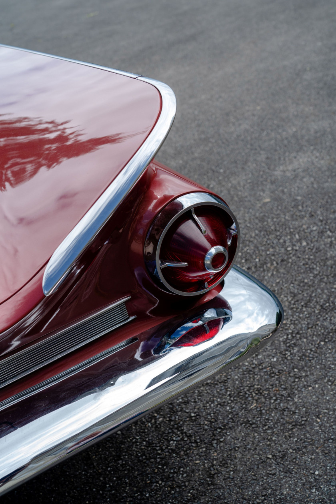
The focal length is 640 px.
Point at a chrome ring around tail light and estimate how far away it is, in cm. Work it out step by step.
Location: (166, 225)
Opposite edges: (152, 278), (225, 203)
Span in pixels = √((225 - 152)² + (278 - 203)²) = 105 px
True span ≈ 14.1 cm
Distance from the camera = focal length × true span / span in pixels = 640 × 14.1 / 105 = 85.9 cm
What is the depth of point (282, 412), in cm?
109.3
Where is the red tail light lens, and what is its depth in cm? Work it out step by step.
Location: (192, 243)
Opposite edges: (167, 289), (217, 198)
Span in pixels = √((217 - 167)² + (289 - 198)²) = 104 px
True span ≈ 14.2 cm
Distance from the camera = focal length × true span / span in pixels = 640 × 14.2 / 104 = 87.4 cm
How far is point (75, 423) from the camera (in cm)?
82.6
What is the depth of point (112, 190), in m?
0.840
